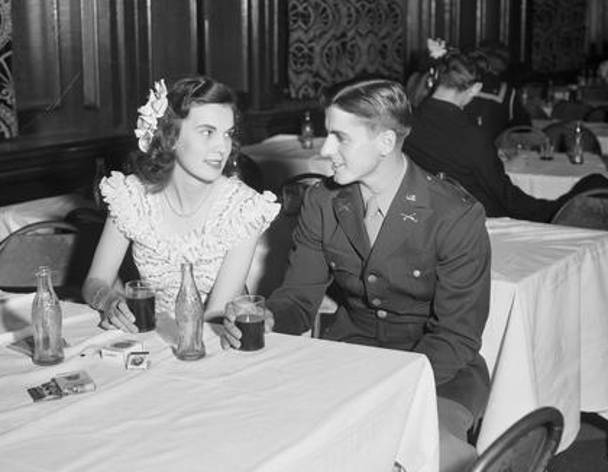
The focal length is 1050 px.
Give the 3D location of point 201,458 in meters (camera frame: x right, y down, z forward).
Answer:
(-0.17, 0.36, 1.69)

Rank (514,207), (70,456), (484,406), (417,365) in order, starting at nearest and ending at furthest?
(70,456) < (417,365) < (484,406) < (514,207)

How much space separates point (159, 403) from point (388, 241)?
96 centimetres

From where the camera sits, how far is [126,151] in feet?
19.8

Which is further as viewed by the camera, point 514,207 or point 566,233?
point 514,207

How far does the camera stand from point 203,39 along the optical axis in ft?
21.7

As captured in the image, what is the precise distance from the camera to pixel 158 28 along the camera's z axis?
630cm

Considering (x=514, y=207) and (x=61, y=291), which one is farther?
(x=514, y=207)

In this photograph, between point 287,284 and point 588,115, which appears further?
point 588,115

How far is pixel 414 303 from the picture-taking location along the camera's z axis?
2775mm

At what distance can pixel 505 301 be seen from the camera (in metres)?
2.96

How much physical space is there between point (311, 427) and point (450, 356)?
0.90 meters

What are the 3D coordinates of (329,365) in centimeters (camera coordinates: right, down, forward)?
(5, 26, 214)

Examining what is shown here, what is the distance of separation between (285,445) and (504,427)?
132cm

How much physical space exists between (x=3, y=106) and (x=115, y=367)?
349 centimetres

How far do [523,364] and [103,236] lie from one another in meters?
1.25

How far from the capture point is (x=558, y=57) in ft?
38.2

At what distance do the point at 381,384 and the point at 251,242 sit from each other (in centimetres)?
97

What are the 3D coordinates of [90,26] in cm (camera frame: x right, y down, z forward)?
(-119, -117, 586)

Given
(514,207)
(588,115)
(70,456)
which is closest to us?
(70,456)

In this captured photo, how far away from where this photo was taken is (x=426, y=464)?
2170 millimetres

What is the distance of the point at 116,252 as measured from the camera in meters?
3.01

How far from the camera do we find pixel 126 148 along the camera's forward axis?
19.8 ft
